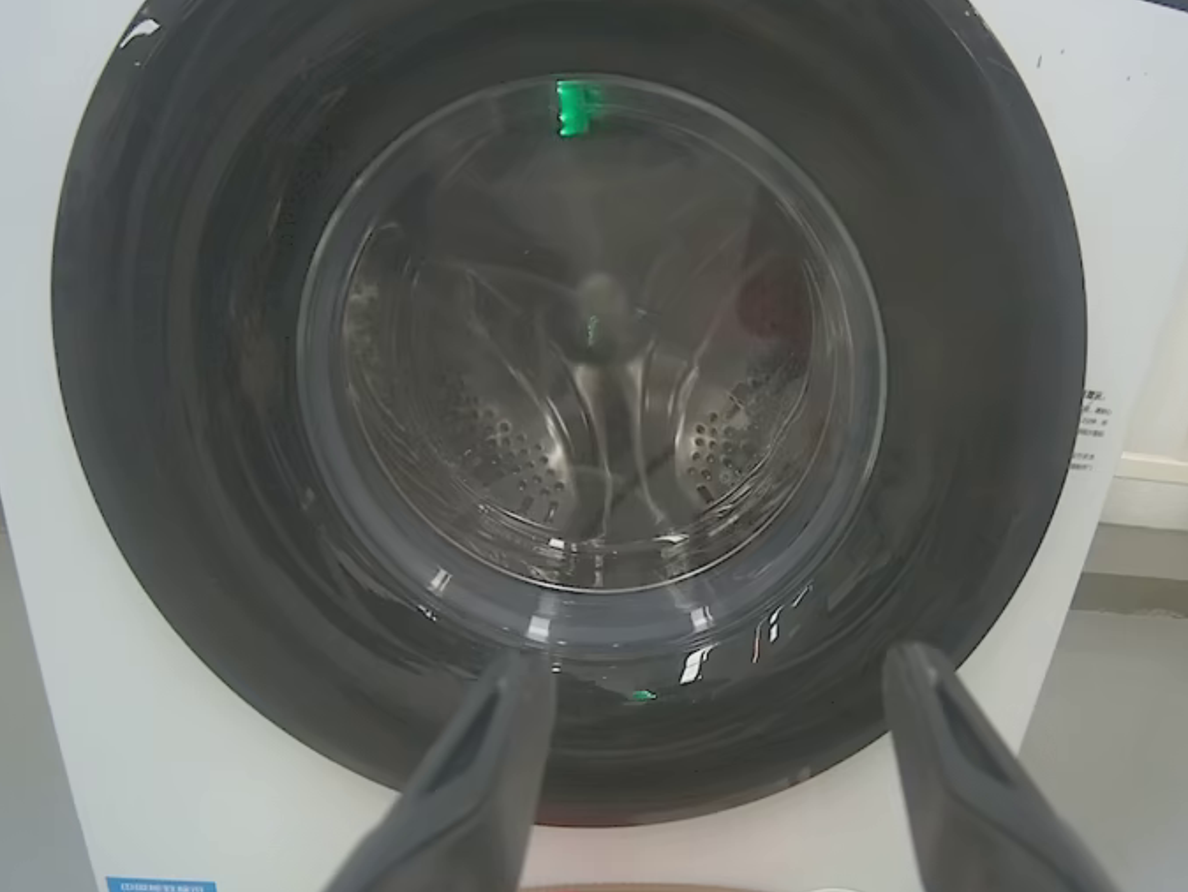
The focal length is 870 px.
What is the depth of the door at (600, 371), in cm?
39.0
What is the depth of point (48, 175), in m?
0.359
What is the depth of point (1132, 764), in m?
0.998
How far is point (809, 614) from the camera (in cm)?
47.7
